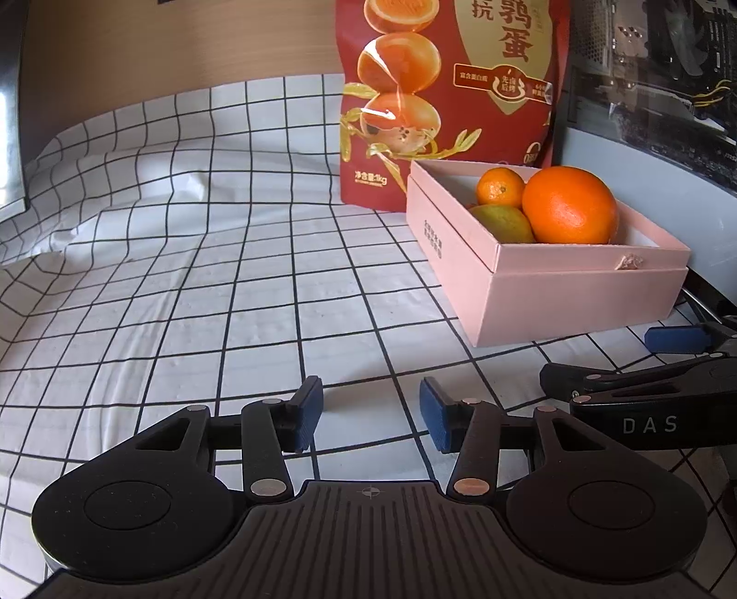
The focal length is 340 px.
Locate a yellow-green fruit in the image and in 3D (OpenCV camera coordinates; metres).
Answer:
(505,224), at (0.092, -0.054, 0.217)

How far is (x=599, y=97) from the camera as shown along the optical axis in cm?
31.8

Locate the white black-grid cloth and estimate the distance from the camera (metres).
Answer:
[184, 277], 0.265 metres

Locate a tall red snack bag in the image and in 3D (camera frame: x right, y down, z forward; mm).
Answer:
(442, 92), at (74, -211, 293)

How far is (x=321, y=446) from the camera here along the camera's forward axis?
0.14 metres

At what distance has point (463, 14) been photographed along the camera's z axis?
0.24 m

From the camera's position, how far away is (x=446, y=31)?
25.8 centimetres

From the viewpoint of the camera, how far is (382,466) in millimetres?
137

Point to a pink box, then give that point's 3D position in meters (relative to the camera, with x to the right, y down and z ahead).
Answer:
(553,295), at (0.107, -0.005, 0.181)

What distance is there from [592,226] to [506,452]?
0.517ft

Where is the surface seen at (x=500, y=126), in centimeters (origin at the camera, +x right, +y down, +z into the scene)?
(13.7, -18.5, 30.7)

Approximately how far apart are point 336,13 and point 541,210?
0.30 metres

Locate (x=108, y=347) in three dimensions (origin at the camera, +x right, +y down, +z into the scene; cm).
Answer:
(-18.4, 3.0, 19.1)

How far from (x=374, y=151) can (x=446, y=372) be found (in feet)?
0.87

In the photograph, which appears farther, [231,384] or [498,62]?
[498,62]

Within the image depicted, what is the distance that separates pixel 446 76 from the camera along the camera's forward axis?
0.28m

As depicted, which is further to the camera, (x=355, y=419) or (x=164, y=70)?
(x=164, y=70)

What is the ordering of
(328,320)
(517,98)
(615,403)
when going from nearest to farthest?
(615,403) < (328,320) < (517,98)

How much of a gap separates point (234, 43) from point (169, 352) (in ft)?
1.20

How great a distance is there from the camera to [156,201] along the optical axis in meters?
0.32

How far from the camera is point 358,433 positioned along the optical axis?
5.95 inches
